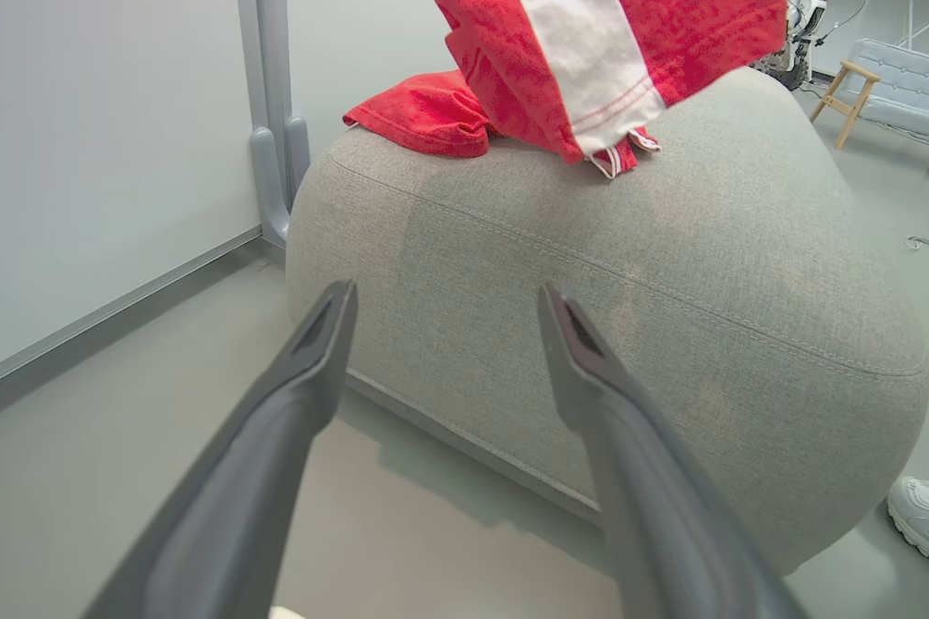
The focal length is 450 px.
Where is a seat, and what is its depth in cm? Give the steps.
Pixel: (601, 304)
Opposite edges: (409, 150), (919, 434)
Span in pixels = √((919 - 409)² + (434 - 150)²) = 584 px
Real span ≈ 42.7 cm
Depth = focal length · real span / span in pixels = 450 · 42.7 / 584 = 32.9 cm
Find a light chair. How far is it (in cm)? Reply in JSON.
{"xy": [914, 107], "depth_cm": 159.4}
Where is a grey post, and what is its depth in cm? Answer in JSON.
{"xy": [268, 93], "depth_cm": 64.3}
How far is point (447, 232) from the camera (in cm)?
36.1
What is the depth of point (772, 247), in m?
0.331
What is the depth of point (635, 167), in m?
0.393
